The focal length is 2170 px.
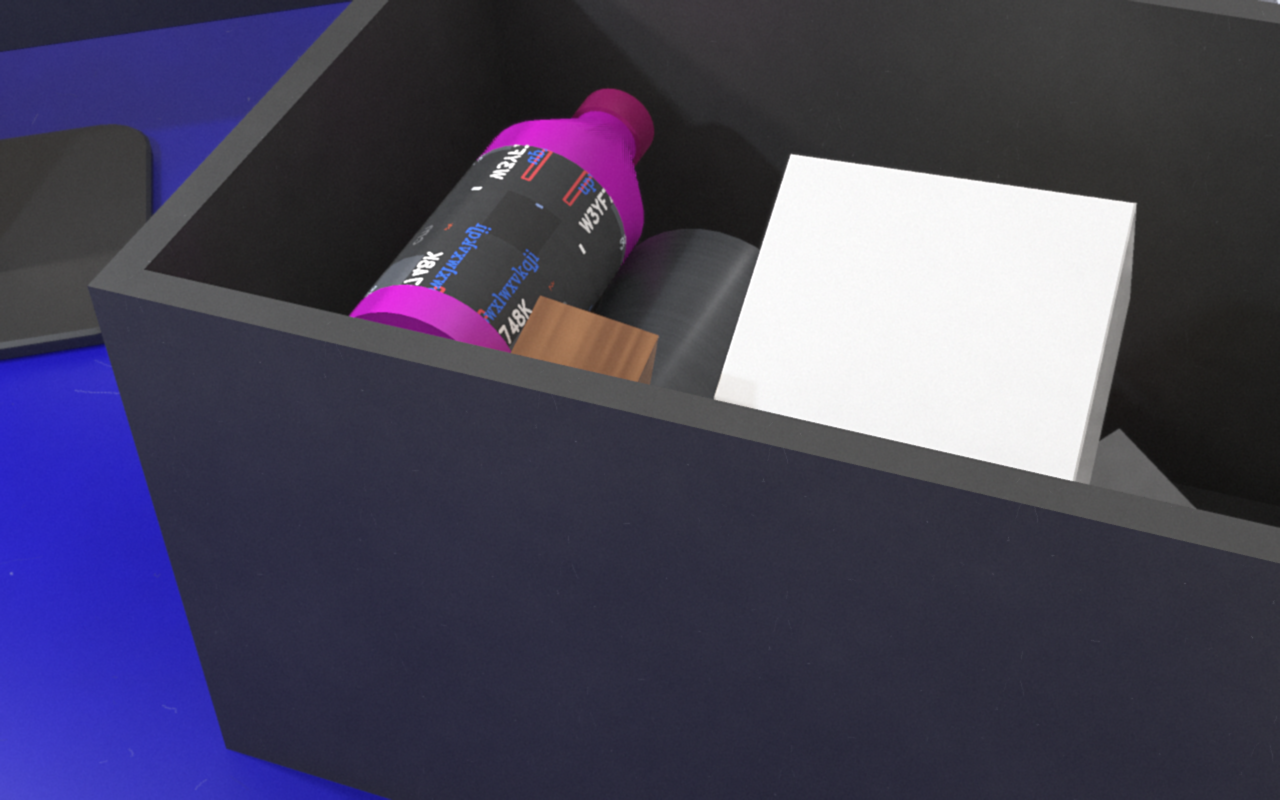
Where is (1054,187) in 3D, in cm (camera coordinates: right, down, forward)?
(15.3, -7.9, 80.1)

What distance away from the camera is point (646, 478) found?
61.4cm

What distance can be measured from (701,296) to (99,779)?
0.285 m

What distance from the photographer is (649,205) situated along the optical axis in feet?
2.904

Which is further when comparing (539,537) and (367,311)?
(367,311)

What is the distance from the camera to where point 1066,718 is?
2.000 ft

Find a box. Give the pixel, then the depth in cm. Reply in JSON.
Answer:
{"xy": [937, 313], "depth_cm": 68.9}

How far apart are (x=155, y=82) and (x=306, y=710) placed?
493 mm

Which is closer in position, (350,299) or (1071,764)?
(1071,764)

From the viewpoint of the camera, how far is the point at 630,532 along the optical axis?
63.2 centimetres

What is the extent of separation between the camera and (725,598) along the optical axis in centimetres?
63.4

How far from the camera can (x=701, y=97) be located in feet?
2.751

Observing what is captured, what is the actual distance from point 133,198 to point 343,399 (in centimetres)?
44.8

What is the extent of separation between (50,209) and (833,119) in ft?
1.398

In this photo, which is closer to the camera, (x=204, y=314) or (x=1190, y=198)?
(x=204, y=314)

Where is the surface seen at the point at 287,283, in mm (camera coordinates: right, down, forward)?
(-121, -40, 746)

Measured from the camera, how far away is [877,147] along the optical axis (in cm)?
82.1

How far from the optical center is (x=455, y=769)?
29.56 inches
